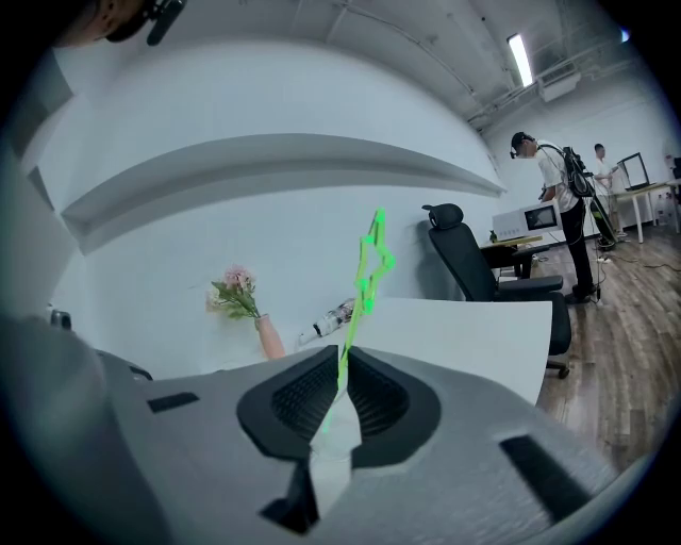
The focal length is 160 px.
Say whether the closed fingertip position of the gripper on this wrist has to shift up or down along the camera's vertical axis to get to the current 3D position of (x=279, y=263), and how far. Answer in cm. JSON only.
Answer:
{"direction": "up", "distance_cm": 7.1}

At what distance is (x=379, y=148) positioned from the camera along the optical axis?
0.724 m

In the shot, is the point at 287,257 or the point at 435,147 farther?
the point at 435,147

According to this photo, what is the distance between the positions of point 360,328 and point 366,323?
36 millimetres

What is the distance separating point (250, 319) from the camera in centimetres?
50.9

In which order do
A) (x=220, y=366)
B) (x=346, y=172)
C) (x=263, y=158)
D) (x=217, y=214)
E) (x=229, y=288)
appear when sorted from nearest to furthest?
(x=229, y=288) → (x=220, y=366) → (x=217, y=214) → (x=263, y=158) → (x=346, y=172)

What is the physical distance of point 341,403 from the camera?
0.693 ft

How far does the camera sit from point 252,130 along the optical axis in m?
0.424

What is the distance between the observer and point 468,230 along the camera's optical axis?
36.27 inches

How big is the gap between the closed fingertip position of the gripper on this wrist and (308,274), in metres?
0.531

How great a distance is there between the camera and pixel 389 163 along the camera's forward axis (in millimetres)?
899

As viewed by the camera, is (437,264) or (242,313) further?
(437,264)

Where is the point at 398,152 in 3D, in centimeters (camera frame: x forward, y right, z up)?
(79.2, 32.8, 67.6)

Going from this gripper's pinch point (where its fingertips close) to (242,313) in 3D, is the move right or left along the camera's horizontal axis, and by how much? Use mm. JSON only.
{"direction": "left", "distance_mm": 275}

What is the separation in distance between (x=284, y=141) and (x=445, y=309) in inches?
32.07

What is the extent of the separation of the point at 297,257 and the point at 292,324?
25.7 cm

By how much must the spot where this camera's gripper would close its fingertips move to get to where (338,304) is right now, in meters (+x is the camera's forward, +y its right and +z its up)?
(0.549, -0.007, -0.100)

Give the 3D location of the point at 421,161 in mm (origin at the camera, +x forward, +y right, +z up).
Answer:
(935, 557, 750)

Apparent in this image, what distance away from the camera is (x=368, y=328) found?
1.525 ft

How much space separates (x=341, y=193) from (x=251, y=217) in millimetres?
424

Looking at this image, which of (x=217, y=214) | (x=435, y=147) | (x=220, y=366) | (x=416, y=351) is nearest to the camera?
(x=416, y=351)

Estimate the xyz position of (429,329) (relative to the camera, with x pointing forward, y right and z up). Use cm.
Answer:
(34.2, 20.8, -14.6)

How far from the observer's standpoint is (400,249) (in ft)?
2.777

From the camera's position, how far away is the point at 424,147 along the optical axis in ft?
2.861

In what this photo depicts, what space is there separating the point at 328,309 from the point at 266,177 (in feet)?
2.023

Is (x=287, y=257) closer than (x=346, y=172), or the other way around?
(x=287, y=257)

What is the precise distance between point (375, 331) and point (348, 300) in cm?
19.5
